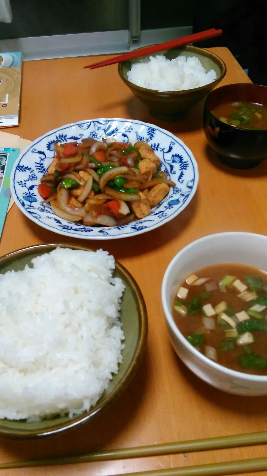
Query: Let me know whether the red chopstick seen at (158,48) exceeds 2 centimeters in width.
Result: No.
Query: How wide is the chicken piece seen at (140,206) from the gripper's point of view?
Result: 2.9 centimeters.
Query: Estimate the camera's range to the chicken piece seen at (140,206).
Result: 49.6 centimeters.
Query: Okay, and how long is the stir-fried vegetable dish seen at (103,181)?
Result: 15.9 centimeters.
